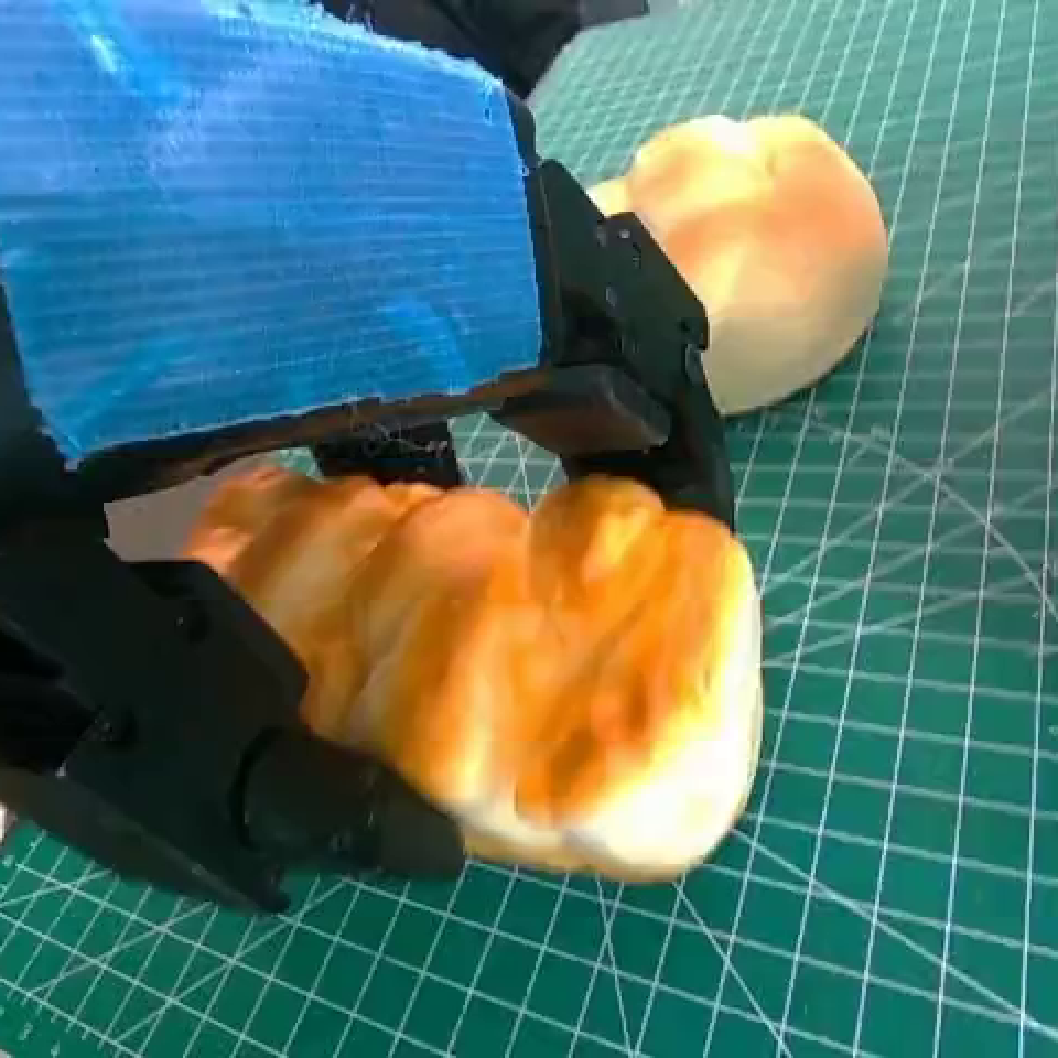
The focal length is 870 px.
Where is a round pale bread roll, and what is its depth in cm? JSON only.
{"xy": [759, 208], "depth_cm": 17.7}
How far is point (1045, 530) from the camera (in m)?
0.153
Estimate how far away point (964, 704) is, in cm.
13.8
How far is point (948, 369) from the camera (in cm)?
18.6
